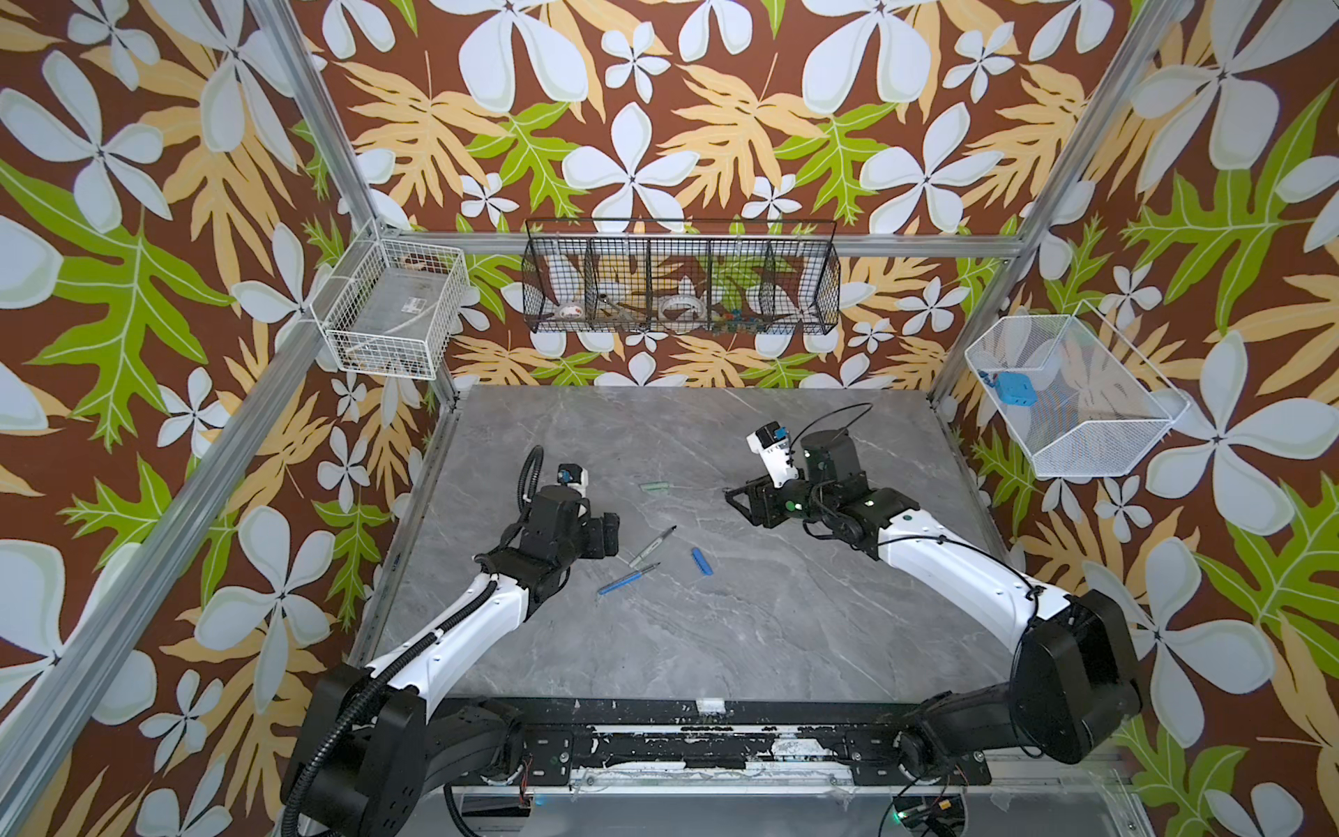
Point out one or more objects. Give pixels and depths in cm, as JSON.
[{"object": "white mesh basket", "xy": [1070, 387], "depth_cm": 84.9}, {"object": "blue object in basket", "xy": [1012, 388], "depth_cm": 87.0}, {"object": "black base rail", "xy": [569, 742], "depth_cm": 76.5}]
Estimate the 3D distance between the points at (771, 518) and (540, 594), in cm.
33.8
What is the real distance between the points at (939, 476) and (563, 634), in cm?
82.7
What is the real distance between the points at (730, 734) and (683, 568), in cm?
27.9
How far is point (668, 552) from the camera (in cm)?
97.3
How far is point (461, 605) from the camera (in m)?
0.539
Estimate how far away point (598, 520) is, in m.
0.773
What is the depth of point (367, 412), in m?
0.941
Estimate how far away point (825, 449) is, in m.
0.651
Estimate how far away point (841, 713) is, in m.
0.812
